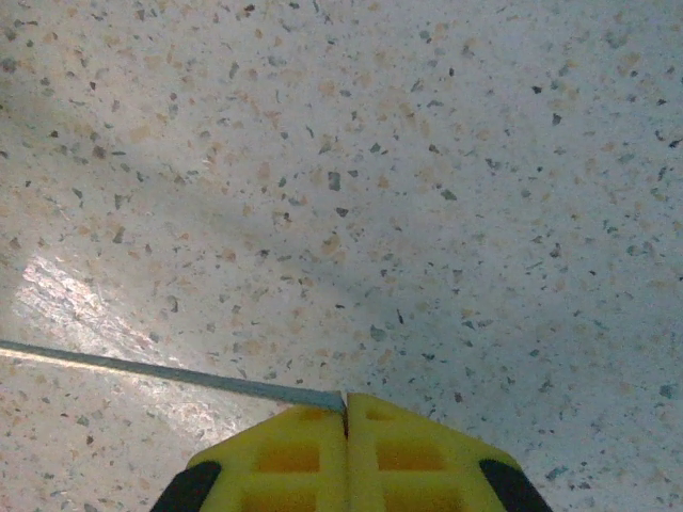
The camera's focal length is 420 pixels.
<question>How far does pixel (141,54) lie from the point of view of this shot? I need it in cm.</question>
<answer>10.0 cm</answer>
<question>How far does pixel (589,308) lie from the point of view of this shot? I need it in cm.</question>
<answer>10.6 cm</answer>
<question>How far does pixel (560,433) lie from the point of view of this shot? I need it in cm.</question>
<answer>11.1 cm</answer>
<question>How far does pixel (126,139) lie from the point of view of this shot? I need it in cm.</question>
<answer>10.2 cm</answer>
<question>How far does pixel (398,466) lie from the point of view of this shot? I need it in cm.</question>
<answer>7.3 cm</answer>
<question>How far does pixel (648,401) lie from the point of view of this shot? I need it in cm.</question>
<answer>10.9 cm</answer>
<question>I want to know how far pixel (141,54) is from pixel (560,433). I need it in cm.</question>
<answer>14.4 cm</answer>
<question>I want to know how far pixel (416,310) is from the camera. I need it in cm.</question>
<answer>10.7 cm</answer>
